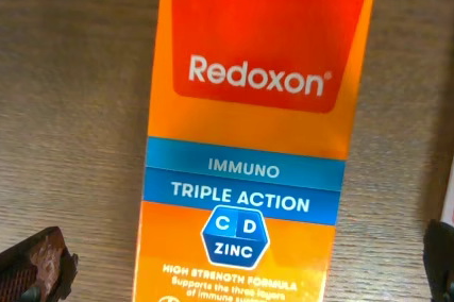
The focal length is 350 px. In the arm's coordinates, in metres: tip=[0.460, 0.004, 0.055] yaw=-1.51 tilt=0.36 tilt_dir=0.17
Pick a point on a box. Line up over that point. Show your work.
Box: pixel (261, 36)
Where the gripper would land: (233, 218)
Gap right in the picture ≈ 0.008 m
Gap up in the picture ≈ 0.061 m
Picture right, in the arm's axes = (cos(yaw), sin(yaw)) = (cos(-1.51), sin(-1.51)) = (0.061, -0.998)
Picture up, in the arm's axes = (-sin(yaw), cos(yaw)) = (0.998, 0.061)
Move = gap right · picture right + gap up · picture up = 0.008 · (0.061, -0.998) + 0.061 · (0.998, 0.061) = (0.061, -0.004) m
Goal = tip + move = (0.460, 0.004) + (0.061, -0.004) = (0.521, 0.000) m
Length of the move = √(0.061² + (-0.004)²) = 0.061 m
Lined up already (within 0.02 m)? 0.061 ≥ 0.02, so no
